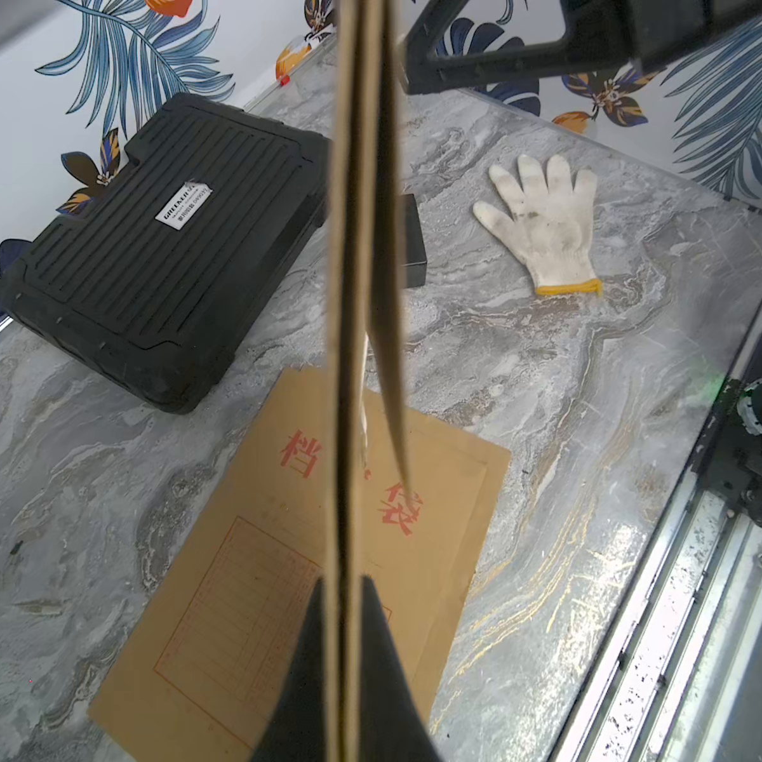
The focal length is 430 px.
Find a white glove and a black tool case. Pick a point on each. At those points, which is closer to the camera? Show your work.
White glove: pixel (545, 236), depth: about 52.4 cm
Black tool case: pixel (148, 297), depth: about 44.8 cm
Depths: 44.8 < 52.4
Closer: black tool case
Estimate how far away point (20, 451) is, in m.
0.471
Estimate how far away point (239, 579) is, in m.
0.398
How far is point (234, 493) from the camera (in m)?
0.431
